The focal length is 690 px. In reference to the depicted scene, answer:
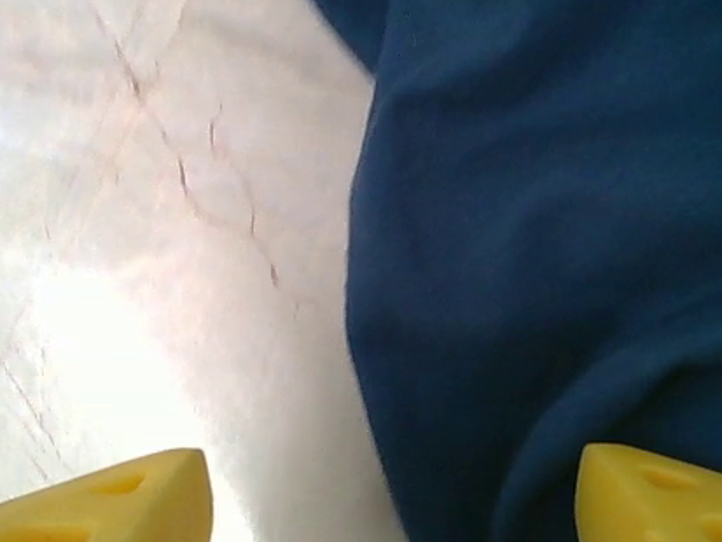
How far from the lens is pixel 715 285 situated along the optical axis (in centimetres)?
9.1

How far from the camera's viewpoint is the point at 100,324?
0.452 ft

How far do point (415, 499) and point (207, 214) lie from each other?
6.6cm

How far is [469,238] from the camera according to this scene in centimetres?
10.2

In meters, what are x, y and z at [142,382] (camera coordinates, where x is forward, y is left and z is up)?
(0.135, 0.042, -0.021)

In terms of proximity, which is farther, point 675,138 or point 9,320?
point 9,320

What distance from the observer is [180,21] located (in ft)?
0.463

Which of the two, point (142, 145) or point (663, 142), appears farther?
point (142, 145)

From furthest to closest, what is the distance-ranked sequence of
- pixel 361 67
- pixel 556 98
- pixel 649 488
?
pixel 361 67
pixel 556 98
pixel 649 488

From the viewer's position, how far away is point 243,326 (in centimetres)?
13.3

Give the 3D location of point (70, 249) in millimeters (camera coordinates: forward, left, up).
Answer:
(140, 59, 5)

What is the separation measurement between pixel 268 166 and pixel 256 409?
4.7 centimetres

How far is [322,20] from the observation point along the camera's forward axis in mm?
131

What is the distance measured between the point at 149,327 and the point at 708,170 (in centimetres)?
10.2

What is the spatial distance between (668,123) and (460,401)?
5.0 cm

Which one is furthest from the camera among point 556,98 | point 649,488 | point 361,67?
point 361,67

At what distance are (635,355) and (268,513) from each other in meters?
0.072

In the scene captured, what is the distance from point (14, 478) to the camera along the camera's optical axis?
13.8 cm

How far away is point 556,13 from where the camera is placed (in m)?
0.094

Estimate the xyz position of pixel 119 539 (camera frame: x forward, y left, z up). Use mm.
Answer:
(70, 24, -26)

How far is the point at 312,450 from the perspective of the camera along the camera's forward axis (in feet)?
0.420

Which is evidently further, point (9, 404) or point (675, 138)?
point (9, 404)

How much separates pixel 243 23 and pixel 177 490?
0.094 m
